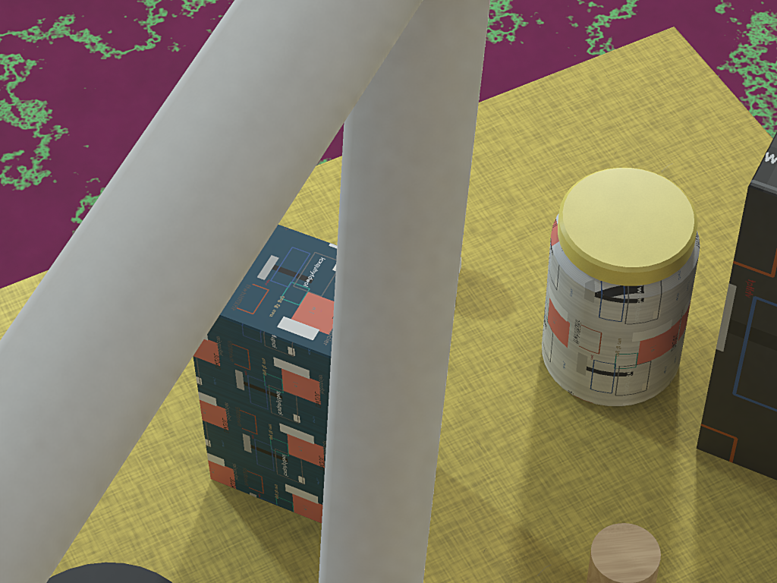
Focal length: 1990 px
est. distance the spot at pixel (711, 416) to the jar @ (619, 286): 3.8 inches
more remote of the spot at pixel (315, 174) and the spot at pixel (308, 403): The spot at pixel (315, 174)
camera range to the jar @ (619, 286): 41.4 inches
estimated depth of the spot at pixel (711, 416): 42.8 inches
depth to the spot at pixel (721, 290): 46.7 inches
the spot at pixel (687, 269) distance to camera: 41.7 inches
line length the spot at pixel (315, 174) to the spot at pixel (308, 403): 11.0 inches
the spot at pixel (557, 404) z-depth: 44.7 inches
